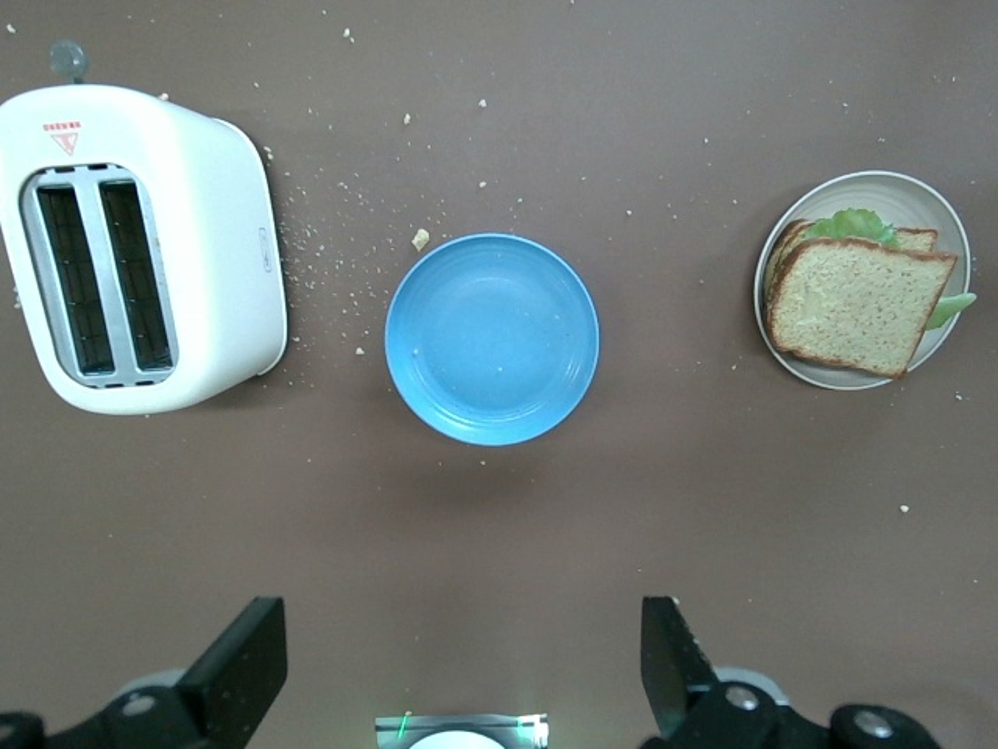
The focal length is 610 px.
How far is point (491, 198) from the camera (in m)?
0.553
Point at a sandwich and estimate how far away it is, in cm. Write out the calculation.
Pixel: (853, 284)
Opposite edges: (764, 271), (958, 310)
Size in the image = sqrt((958 - 764)**2 + (310 - 271)**2) = 198 px
Real size ~ 17.5 cm
Depth = focal length * real size / size in the image = 610 * 17.5 / 198 = 53.9 cm
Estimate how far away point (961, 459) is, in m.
0.615
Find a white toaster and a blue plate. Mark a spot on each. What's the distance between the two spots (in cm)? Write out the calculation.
White toaster: pixel (136, 214), depth ~ 41.6 cm
Blue plate: pixel (493, 328), depth ~ 57.4 cm
Difference in the image plane ~ 25.4 cm
Depth difference = 57.4 - 41.6 = 15.8 cm
Straight-line distance = sqrt(difference in the image plane**2 + depth difference**2) = sqrt(25.4**2 + 15.8**2) = 29.9 cm
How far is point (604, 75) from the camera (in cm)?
53.0
